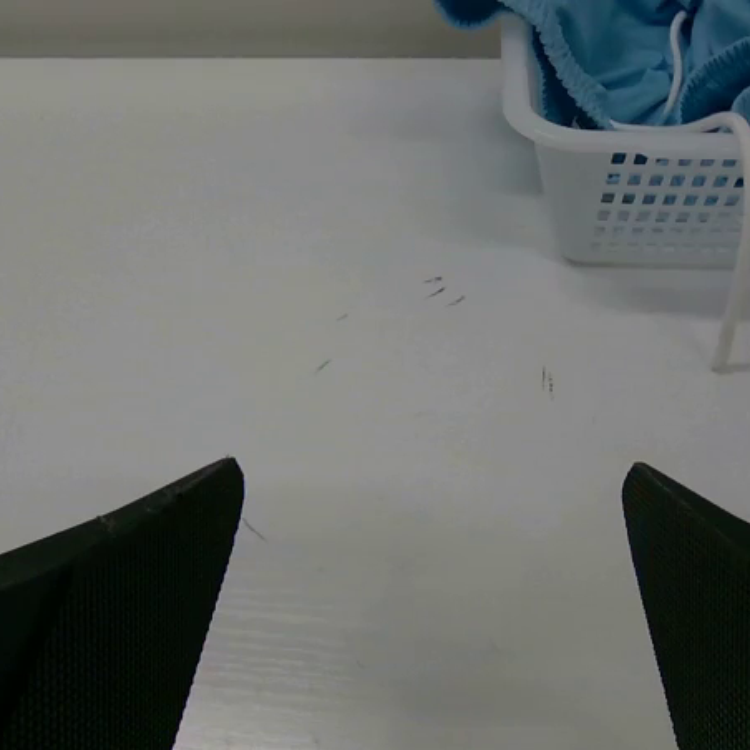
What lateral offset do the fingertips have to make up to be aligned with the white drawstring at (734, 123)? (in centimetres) 13.0 centimetres to the right
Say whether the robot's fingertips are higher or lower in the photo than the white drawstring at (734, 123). lower
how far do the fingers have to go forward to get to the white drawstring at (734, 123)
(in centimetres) around 20.2 centimetres
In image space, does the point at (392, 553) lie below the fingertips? yes
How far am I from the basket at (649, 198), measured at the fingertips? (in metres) around 0.239 metres
